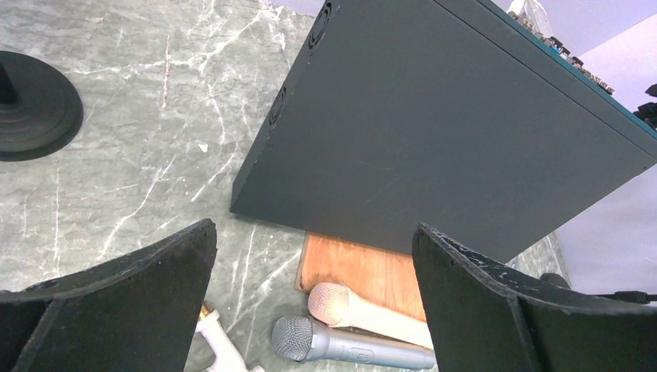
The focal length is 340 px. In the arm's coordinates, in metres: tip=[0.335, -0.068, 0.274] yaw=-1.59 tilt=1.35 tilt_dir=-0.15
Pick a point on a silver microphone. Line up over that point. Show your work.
Silver microphone: pixel (307, 341)
Going straight down, the gripper lands at: (198, 290)
Error right in the image ≈ 0.110 m
Error up in the image ≈ -0.048 m
Image right, in the arm's axes = (cos(yaw), sin(yaw)) = (cos(-1.59), sin(-1.59)) = (-0.019, -1.000)
Image up, in the arm's axes = (-sin(yaw), cos(yaw)) = (1.000, -0.019)
Move = error right × image right + error up × image up = 0.110 × (-0.019, -1.000) + (-0.048) × (1.000, -0.019) = (-0.050, -0.109) m
Goal = tip + move = (0.335, -0.068) + (-0.050, -0.109) = (0.285, -0.177) m
Length of the move = √((-0.050)² + (-0.109)²) = 0.120 m
Already lined up (within 0.02 m)? 0.120 ≥ 0.02, so no
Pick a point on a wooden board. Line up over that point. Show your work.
Wooden board: pixel (349, 263)
Going straight down, the gripper lands at: (198, 290)
Error right in the image ≈ 0.184 m
Error up in the image ≈ 0.047 m
Image right, in the arm's axes = (cos(yaw), sin(yaw)) = (cos(-1.59), sin(-1.59)) = (-0.019, -1.000)
Image up, in the arm's axes = (-sin(yaw), cos(yaw)) = (1.000, -0.019)
Move = error right × image right + error up × image up = 0.184 × (-0.019, -1.000) + 0.047 × (1.000, -0.019) = (0.044, -0.185) m
Goal = tip + move = (0.335, -0.068) + (0.044, -0.185) = (0.379, -0.253) m
Length of the move = √(0.044² + (-0.185)²) = 0.190 m
Already lined up (within 0.02 m)? 0.190 ≥ 0.02, so no
